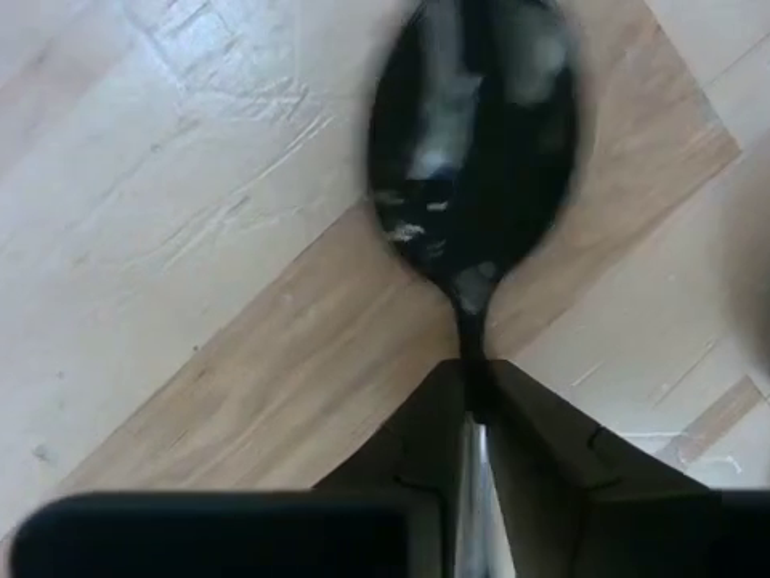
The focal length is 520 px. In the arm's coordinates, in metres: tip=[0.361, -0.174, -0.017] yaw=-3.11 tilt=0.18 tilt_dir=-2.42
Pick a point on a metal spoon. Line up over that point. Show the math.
Metal spoon: at (475, 114)
Where the gripper would land: (478, 385)
Gap right in the image ≈ -0.004 m
Gap up in the image ≈ 0.052 m
Image right, in the arm's axes = (cos(yaw), sin(yaw)) = (cos(-3.11), sin(-3.11)) = (-1.000, -0.032)
Image up, in the arm's axes = (-sin(yaw), cos(yaw)) = (0.032, -1.000)
Move = gap right × image right + gap up × image up = -0.004 × (-1.000, -0.032) + 0.052 × (0.032, -1.000) = (0.006, -0.052) m
New position = tip + move = (0.361, -0.174) + (0.006, -0.052) = (0.367, -0.226) m
Length of the move = √(0.006² + (-0.052)²) = 0.052 m
Lined up before moving (within 0.02 m)? 0.052 ≥ 0.02, so no
